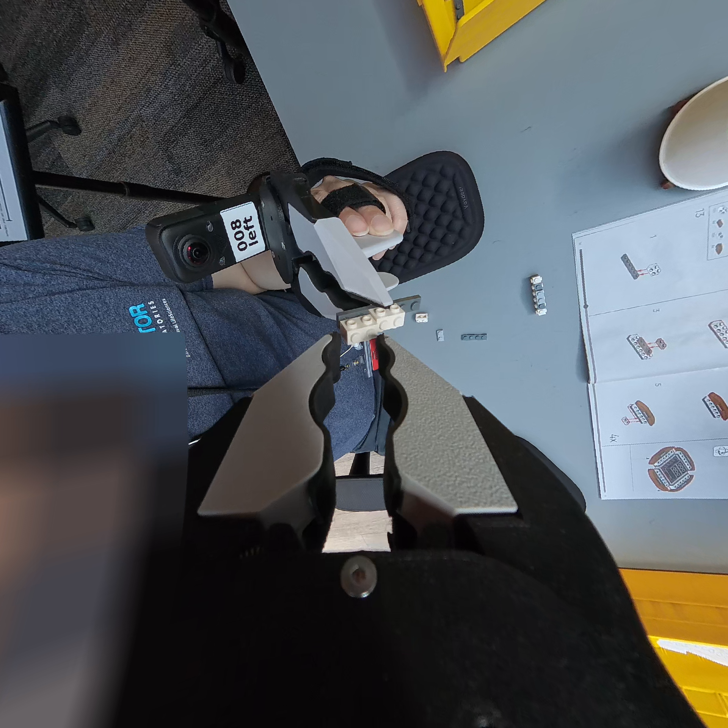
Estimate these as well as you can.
What is the depth value of the white bowl at (x=697, y=137)? I need it in centimeters.
=> ~25.6 cm.
The loose dark strip at (x=474, y=337) and the white bowl at (x=697, y=137): distance? I need it in centimeters.
=> ~26.1 cm.
At what distance from the camera does the grey table at (x=512, y=137) appear? I need it in centimeters.
=> ~33.4 cm.
how far the grey table at (x=512, y=137) from the tan bricks at (x=372, y=323)
I need it in centimeters.
=> ~33.4 cm.
Give me the range from the camera to the yellow bin at (x=472, y=27). I need it in centimeters.
=> ~25.6 cm.
